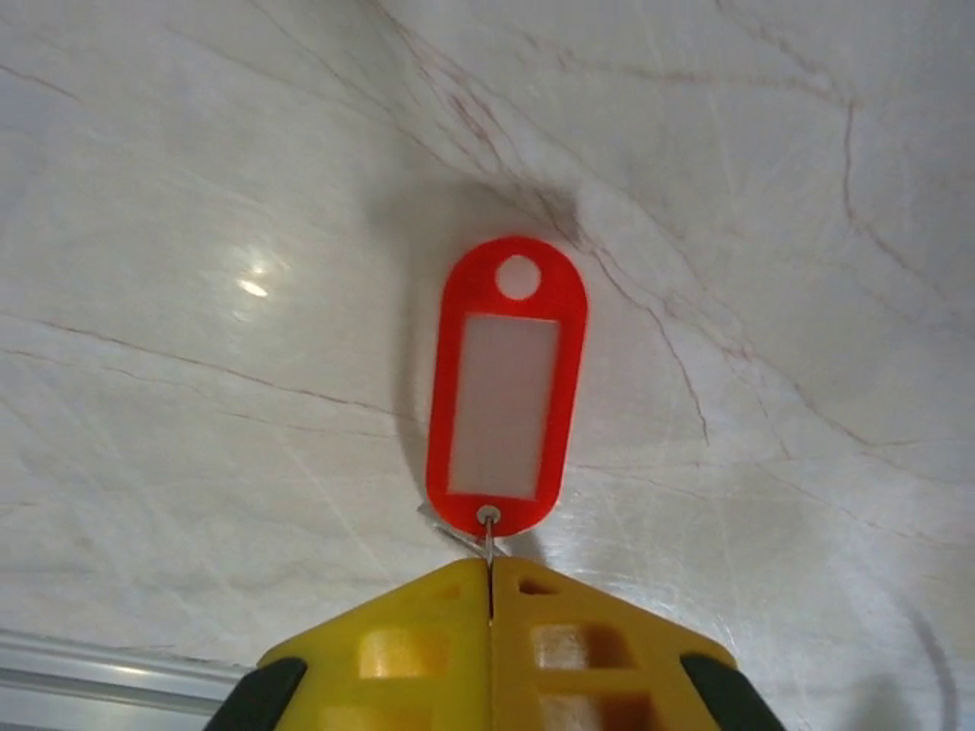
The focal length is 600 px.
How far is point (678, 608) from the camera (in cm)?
13.6
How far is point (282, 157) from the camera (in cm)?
8.0
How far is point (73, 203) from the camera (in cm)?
8.4
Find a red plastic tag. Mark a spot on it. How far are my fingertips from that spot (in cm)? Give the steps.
Where the fingertips would meet: pixel (490, 593), depth ≈ 9.3 cm
Red plastic tag: pixel (512, 305), depth ≈ 9.2 cm
Ahead = object depth - fingertip depth = 9.2 - 9.3 = -0.1 cm
Right of the fingertips ≈ 0.3 cm
Down from the fingertips ≈ -4.5 cm
Straight-line distance = √(ahead² + right² + down²) = √((-0.1)² + 0.3² + (-4.5)²) = 4.5 cm
